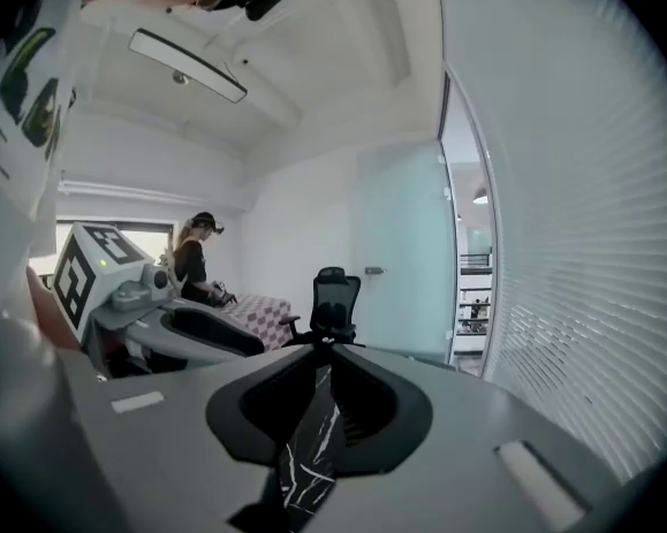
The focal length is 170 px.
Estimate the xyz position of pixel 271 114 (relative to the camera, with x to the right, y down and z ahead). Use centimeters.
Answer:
(-83.9, -207.1, 179.2)

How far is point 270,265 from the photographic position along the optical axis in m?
2.449

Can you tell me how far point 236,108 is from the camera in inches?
67.16

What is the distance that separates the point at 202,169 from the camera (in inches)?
79.35

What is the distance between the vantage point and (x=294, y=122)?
213.3cm

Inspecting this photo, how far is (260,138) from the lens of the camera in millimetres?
2447

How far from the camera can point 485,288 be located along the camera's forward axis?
5.353 ft

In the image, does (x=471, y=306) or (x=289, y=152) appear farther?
(x=289, y=152)

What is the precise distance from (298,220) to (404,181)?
1.376m

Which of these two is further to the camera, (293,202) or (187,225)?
(293,202)

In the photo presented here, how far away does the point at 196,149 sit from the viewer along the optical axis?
1.872 metres

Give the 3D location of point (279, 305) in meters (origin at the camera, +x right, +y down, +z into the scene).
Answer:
(-0.509, 0.373, 1.570)

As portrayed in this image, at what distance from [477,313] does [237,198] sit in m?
3.895

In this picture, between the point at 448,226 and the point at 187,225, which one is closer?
the point at 187,225

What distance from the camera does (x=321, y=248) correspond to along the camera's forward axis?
2.086 metres

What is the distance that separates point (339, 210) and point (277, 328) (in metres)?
1.455

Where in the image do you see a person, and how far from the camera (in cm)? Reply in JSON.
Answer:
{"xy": [196, 264], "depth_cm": 114.8}

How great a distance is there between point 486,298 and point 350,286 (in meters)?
1.648
